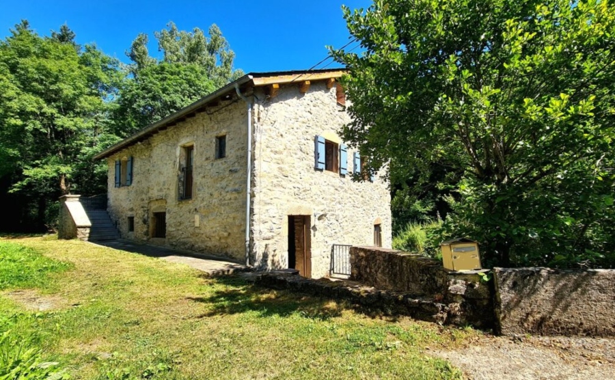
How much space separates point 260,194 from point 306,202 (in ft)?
5.69

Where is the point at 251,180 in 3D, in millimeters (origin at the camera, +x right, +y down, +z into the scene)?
(-1383, -243, 7156)

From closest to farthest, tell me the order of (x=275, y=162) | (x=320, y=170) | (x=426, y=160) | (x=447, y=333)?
(x=447, y=333)
(x=426, y=160)
(x=275, y=162)
(x=320, y=170)

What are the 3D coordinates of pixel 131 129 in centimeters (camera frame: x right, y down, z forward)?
(-1055, -362, 1748)

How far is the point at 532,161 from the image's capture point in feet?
10.8

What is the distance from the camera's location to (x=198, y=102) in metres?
8.11

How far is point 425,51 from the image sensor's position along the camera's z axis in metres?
3.50

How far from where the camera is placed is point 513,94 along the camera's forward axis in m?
3.50

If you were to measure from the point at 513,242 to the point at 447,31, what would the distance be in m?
2.70

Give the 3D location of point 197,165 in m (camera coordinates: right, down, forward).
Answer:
(-3.33, -0.75, 8.80)

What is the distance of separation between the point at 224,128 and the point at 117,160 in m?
7.72

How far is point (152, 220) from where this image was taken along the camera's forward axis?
10.7m

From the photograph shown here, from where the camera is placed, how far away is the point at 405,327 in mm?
3426

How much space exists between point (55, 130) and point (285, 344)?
1988 centimetres

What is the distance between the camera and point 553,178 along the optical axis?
11.4 ft

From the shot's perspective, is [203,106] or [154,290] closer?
[154,290]

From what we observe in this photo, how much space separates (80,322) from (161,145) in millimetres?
8030

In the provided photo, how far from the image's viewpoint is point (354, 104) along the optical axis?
440cm

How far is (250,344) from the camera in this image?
3.03 meters

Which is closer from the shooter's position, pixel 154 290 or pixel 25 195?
pixel 154 290

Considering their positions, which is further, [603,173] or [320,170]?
[320,170]

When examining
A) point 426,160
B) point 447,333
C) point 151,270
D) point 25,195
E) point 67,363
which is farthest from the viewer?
point 25,195

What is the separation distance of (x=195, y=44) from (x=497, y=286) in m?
26.6
